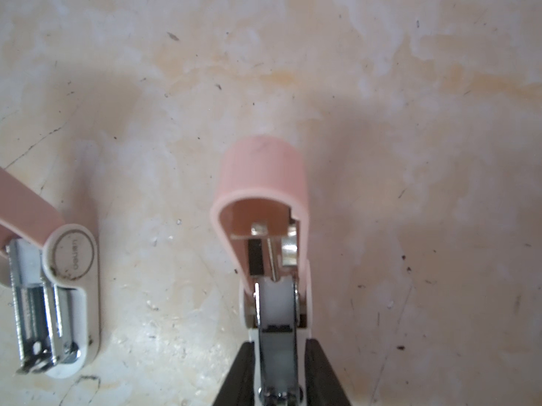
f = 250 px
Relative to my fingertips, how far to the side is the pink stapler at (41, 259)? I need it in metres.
left 0.098 metres
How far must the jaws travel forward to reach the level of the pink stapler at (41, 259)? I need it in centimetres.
about 2.5 centimetres
